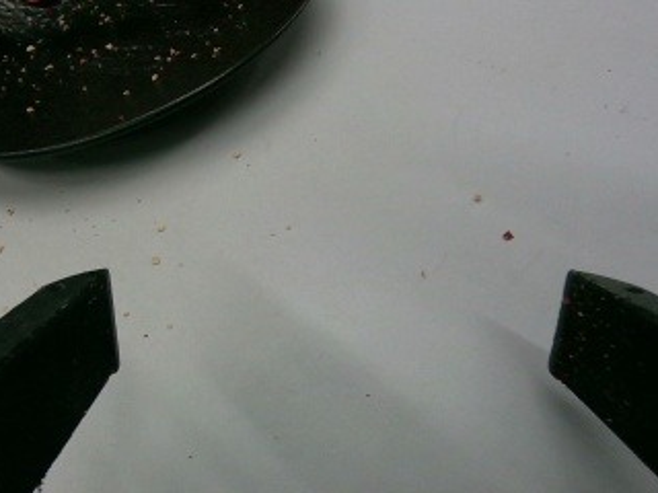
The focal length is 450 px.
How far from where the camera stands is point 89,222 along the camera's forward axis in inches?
6.13

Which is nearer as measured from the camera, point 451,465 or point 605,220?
point 451,465

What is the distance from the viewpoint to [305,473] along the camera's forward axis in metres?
0.10

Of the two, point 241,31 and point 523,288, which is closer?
point 523,288

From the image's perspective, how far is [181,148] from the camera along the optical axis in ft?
0.56

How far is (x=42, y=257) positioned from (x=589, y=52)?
0.690 feet

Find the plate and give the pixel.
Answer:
(60,93)

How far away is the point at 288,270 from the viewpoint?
0.13m

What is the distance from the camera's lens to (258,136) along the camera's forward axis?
16.9 cm

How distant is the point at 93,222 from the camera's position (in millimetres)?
155

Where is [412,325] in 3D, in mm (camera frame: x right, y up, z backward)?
(21, -21, -118)

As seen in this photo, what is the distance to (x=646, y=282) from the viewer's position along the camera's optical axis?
117 millimetres

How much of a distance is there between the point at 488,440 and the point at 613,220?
7.1 cm

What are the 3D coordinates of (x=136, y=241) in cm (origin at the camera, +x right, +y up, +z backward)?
(-6.6, 0.2, -14.8)

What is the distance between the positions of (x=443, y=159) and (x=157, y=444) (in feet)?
0.39

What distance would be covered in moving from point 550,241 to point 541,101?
59mm

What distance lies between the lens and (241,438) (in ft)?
0.35

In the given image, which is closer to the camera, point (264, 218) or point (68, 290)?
point (68, 290)
